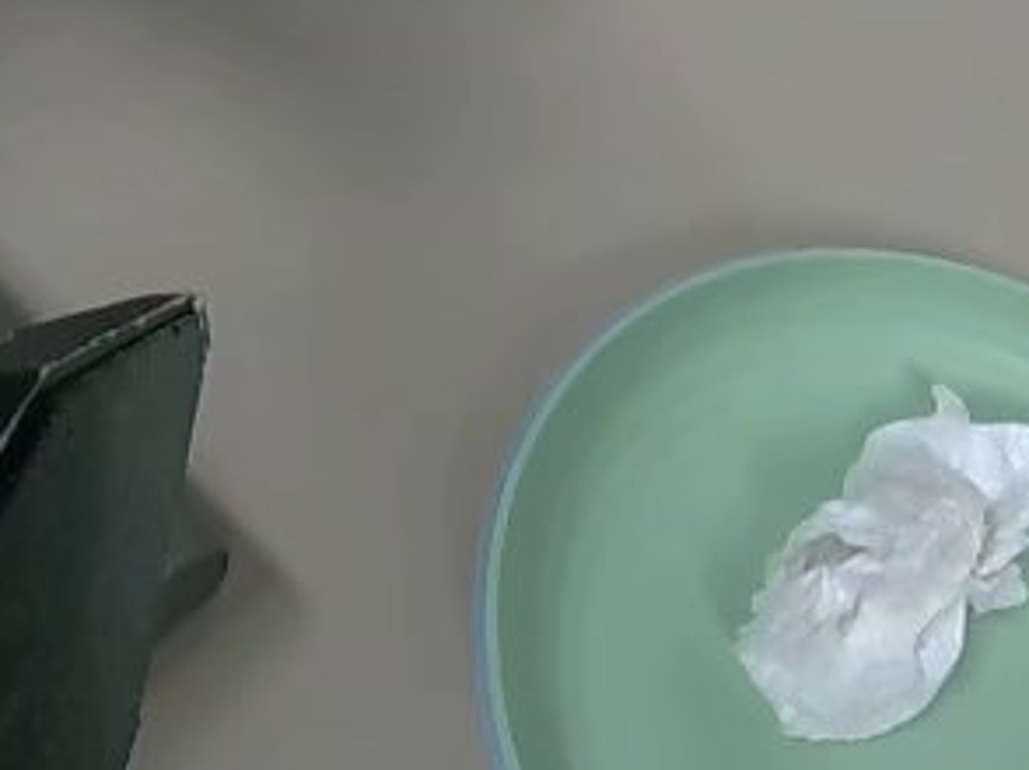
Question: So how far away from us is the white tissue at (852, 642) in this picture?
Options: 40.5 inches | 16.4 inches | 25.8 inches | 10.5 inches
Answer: 10.5 inches

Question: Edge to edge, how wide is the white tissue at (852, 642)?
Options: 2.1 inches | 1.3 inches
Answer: 1.3 inches

